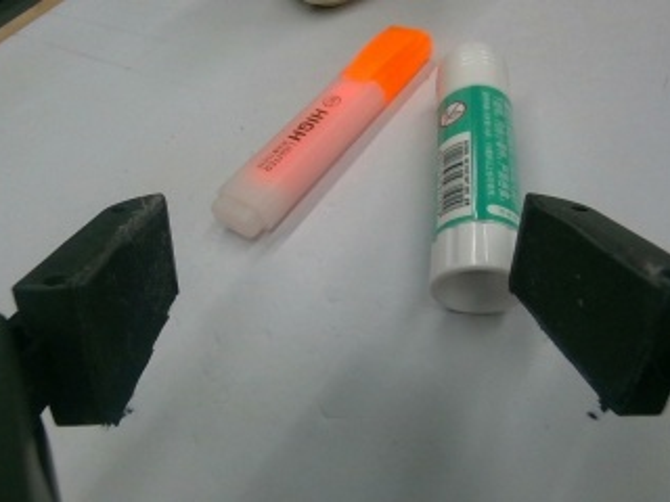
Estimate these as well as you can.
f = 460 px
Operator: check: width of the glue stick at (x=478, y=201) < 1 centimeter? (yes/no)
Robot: No.
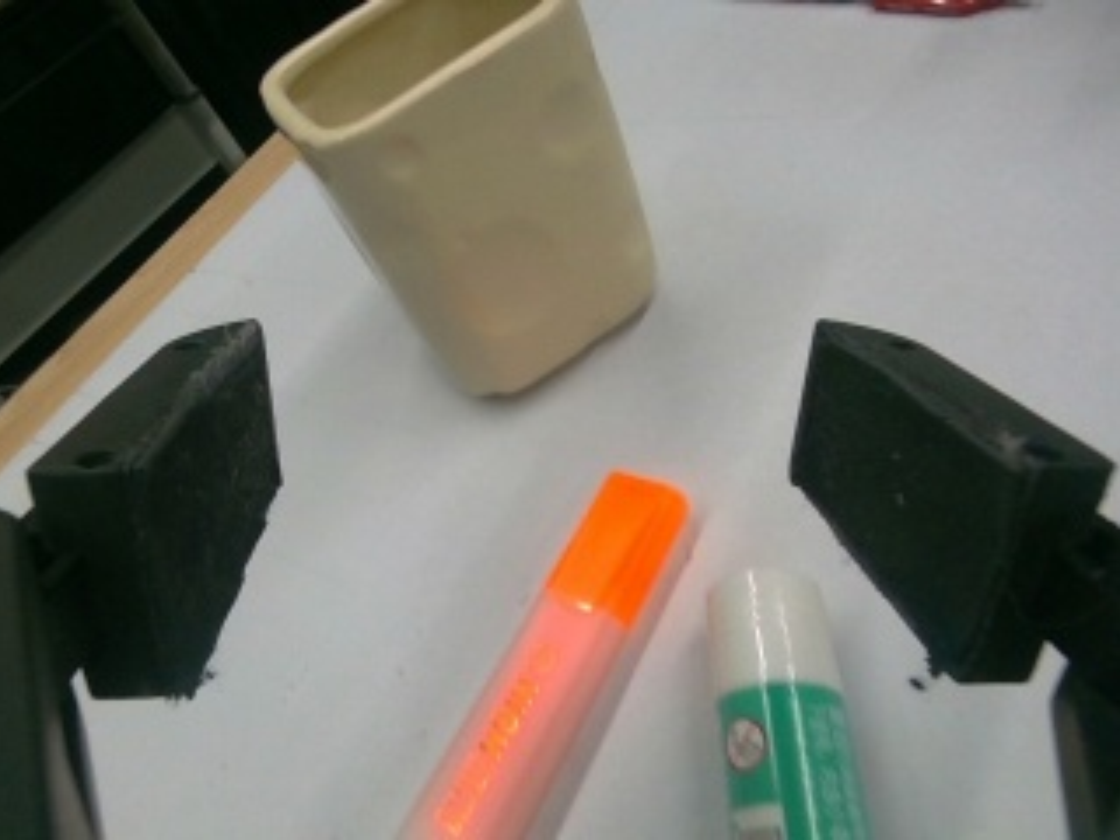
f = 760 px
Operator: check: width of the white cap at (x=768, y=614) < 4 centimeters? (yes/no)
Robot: Yes.
